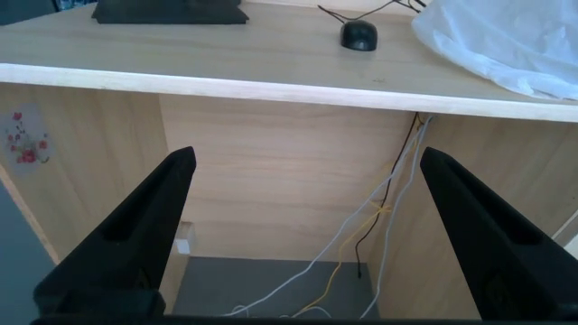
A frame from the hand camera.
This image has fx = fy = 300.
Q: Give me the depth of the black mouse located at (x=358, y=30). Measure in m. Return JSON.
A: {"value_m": 0.411}
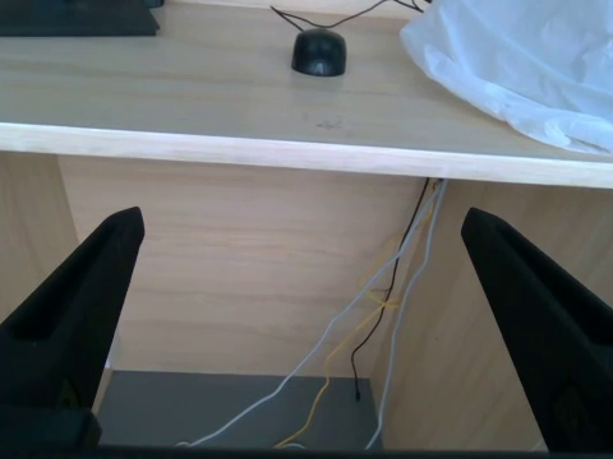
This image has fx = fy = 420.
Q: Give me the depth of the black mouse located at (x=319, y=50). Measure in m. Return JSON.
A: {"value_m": 0.380}
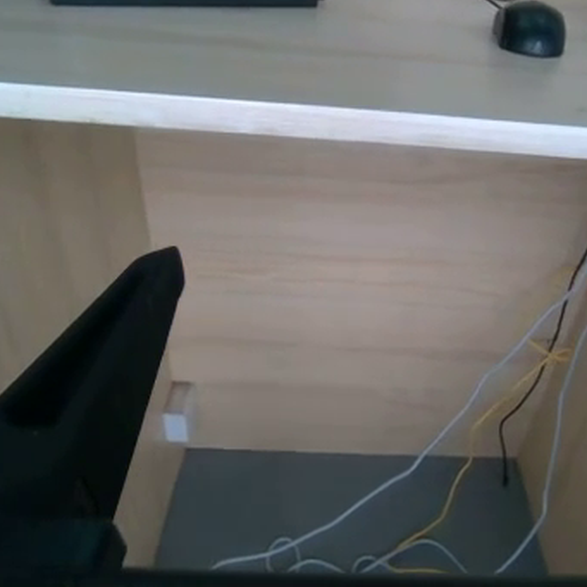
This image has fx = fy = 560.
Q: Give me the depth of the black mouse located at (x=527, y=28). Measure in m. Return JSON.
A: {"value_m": 0.425}
